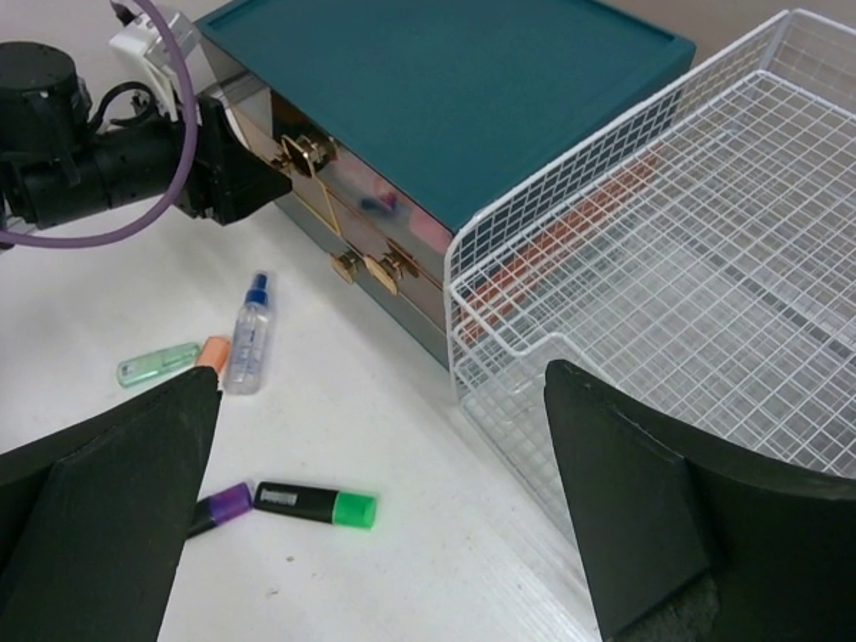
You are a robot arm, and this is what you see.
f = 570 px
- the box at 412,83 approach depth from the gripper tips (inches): 12
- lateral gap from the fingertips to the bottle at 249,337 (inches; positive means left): 6
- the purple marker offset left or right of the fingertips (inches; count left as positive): 6
